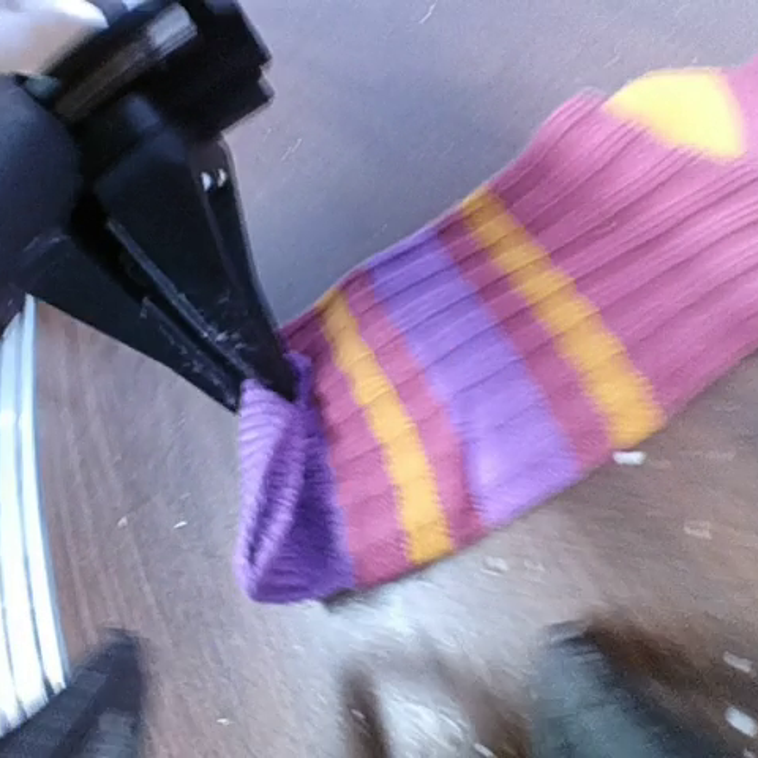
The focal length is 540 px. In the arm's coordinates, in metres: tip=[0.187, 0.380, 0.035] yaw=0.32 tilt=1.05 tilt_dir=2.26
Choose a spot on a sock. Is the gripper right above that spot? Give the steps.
Sock: at (521, 340)
Spot straight below the gripper: (399, 660)
Error right in the picture: about 0.040 m
Error up in the picture: about 0.069 m
Picture right, in the arm's axes = (cos(yaw), sin(yaw)) = (cos(0.32), sin(0.32)) = (0.949, 0.315)
Picture up, in the arm's axes = (-sin(yaw), cos(yaw)) = (-0.315, 0.949)
Move = error right * picture right + error up * picture up = 0.040 * (0.949, 0.315) + 0.069 * (-0.315, 0.949) = (0.016, 0.078) m
New position = tip + move = (0.187, 0.380) + (0.016, 0.078) = (0.203, 0.458) m
Length of the move = sqrt(0.016^2 + 0.078^2) = 0.080 m
Lined up (within 0.02 m)? 0.080 >= 0.02, so no
